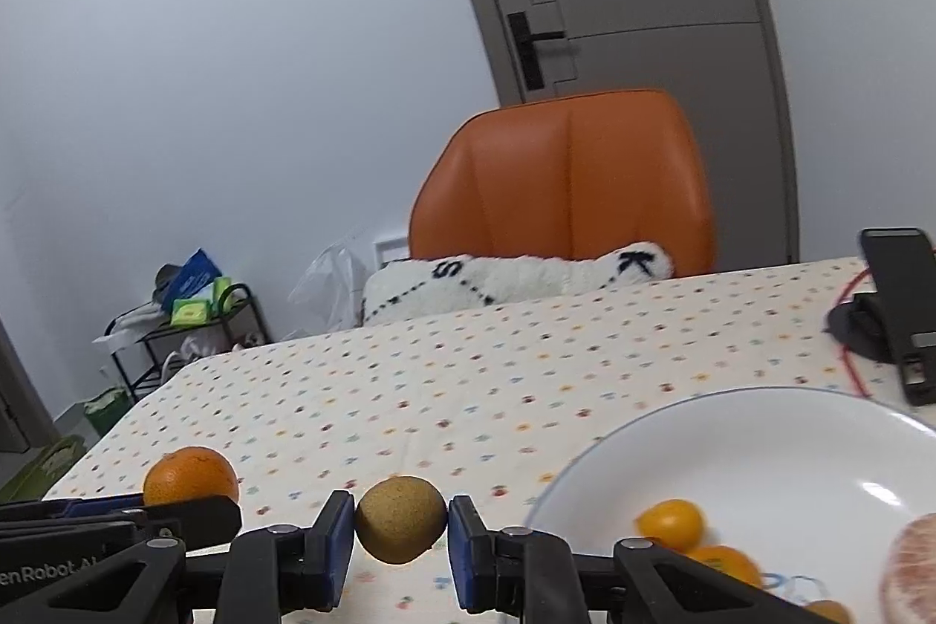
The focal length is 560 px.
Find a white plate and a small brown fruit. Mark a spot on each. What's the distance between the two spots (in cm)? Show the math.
White plate: at (798, 433), depth ≈ 20.4 cm
Small brown fruit: at (400, 518), depth ≈ 12.6 cm
Offset across the image ≈ 17.8 cm
Depth offset = 20.4 - 12.6 = 7.8 cm
Total distance = √(offset across the image² + depth offset²) = √(17.8² + 7.8²) = 19.4 cm
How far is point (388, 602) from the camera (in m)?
0.23
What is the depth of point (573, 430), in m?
0.31
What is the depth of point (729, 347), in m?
0.33
